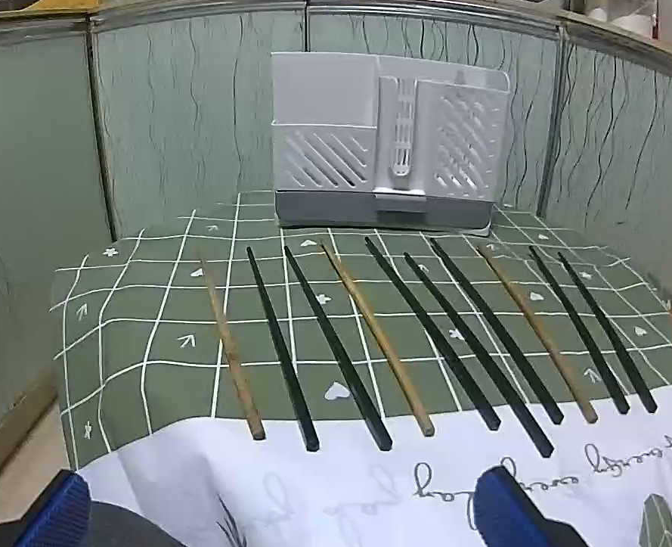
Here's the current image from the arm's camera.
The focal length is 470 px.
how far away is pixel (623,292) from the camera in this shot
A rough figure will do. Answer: ~0.43 m.
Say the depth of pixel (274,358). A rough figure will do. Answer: ~0.29 m.
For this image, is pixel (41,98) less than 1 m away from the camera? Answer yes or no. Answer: Yes.
